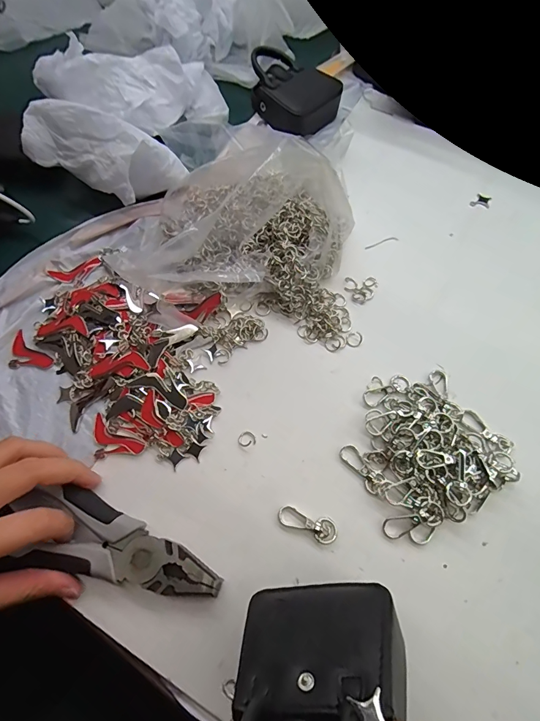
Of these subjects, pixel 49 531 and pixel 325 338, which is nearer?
pixel 49 531

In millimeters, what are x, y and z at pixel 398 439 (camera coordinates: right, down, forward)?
(91, 56, 267)

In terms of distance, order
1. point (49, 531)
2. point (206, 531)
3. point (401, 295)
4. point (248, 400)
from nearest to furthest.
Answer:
point (49, 531)
point (206, 531)
point (248, 400)
point (401, 295)

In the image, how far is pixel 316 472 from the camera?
266 mm

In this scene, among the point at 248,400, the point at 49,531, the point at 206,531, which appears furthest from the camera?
the point at 248,400

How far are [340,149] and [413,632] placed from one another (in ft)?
1.296

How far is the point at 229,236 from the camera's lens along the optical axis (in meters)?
0.323

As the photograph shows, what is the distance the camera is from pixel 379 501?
25.8cm

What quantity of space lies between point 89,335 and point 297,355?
17.2 centimetres

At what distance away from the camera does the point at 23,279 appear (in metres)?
0.339

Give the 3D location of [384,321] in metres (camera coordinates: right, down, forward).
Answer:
(0.096, -0.033, 0.317)

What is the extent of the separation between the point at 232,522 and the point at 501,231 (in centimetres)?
34.8

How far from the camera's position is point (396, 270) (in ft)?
1.109

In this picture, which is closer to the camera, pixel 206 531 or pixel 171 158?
pixel 206 531

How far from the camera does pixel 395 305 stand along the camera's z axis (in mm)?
323

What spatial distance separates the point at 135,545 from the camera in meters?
0.236

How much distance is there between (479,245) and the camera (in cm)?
34.9

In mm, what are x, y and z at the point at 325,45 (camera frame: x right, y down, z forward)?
(70, -397, 474)

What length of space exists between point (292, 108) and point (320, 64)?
0.126m

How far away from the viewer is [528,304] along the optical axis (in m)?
0.322

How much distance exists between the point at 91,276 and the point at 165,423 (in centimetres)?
16.2

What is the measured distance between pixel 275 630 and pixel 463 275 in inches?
12.18

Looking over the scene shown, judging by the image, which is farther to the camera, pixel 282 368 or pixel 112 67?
pixel 112 67
